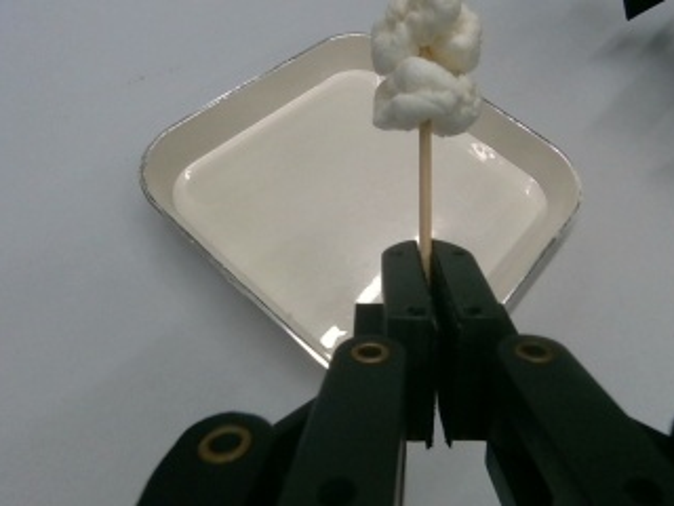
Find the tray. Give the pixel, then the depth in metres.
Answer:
(245, 135), 0.220 metres

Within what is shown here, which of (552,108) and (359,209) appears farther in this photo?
(552,108)

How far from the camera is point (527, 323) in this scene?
18.2 centimetres

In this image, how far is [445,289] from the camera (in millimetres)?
83

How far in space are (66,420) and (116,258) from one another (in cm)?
6.1

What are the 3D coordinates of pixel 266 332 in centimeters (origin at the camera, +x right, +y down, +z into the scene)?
(-2.6, 3.0, 17.4)

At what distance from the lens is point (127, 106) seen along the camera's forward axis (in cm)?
22.8

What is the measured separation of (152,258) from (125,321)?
0.089 ft

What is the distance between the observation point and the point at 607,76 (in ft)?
0.895

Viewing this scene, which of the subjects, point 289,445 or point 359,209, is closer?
point 289,445

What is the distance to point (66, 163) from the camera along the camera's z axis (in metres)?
0.208

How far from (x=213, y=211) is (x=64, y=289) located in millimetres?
62

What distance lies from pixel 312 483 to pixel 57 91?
245 mm

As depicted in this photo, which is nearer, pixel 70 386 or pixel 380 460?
pixel 380 460

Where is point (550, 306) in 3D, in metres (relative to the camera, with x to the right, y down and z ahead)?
(0.091, 0.023, 0.187)

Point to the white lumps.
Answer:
(426, 64)

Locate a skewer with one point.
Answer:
(424, 190)

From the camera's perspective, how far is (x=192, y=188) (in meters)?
0.203

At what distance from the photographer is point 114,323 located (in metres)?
0.172

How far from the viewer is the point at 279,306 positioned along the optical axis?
17.7cm
